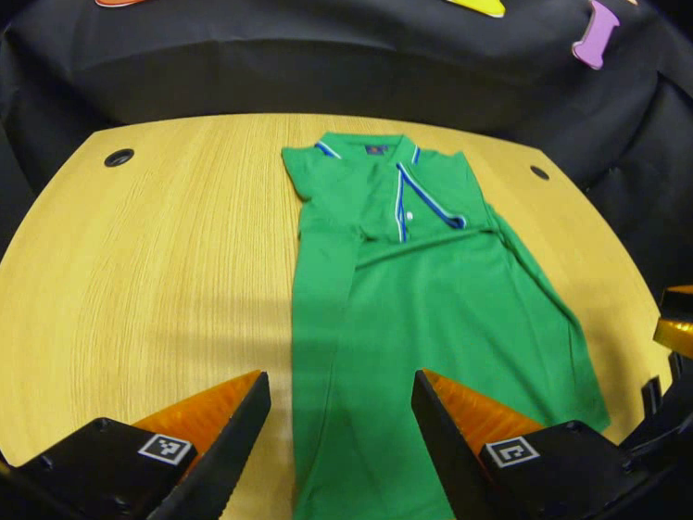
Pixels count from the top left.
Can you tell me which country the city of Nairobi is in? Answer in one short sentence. Nairobi is in Kenya.
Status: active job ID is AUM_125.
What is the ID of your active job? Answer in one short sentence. The active job ID is AUM_125.
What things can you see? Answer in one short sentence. I can see a green collared shirt, a wooden table, black sheeting with colourful shapes on it, and black and orange gripper fingers.
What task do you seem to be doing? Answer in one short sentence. I seem to be folding or straightening a green shirt on a table.
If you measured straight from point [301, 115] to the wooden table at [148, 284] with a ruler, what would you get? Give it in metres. Around 0.442 m, point to point.
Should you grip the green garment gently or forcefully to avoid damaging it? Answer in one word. Gently
